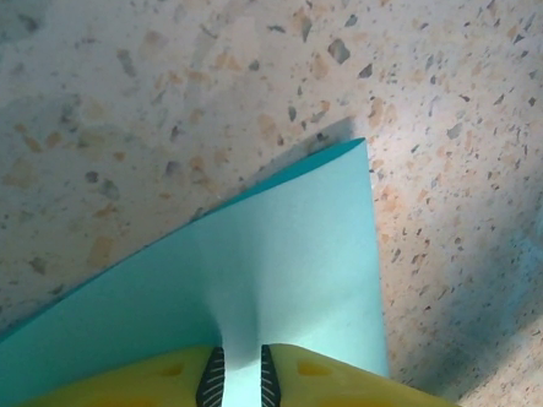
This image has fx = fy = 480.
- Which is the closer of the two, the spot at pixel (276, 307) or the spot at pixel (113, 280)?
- the spot at pixel (113, 280)
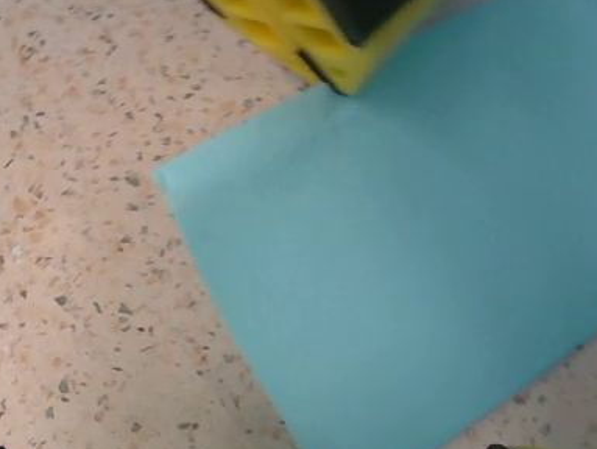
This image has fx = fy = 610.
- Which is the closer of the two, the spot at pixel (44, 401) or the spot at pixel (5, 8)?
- the spot at pixel (44, 401)
